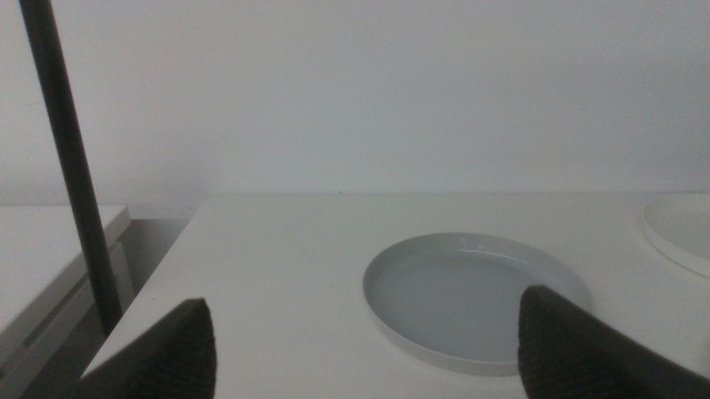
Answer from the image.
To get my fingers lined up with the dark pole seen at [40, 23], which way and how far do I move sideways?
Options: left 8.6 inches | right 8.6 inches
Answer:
left 8.6 inches
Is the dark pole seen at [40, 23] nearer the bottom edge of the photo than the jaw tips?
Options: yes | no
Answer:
no
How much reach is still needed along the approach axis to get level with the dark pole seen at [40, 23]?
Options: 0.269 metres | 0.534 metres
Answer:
0.269 metres
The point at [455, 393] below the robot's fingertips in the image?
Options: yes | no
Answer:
yes
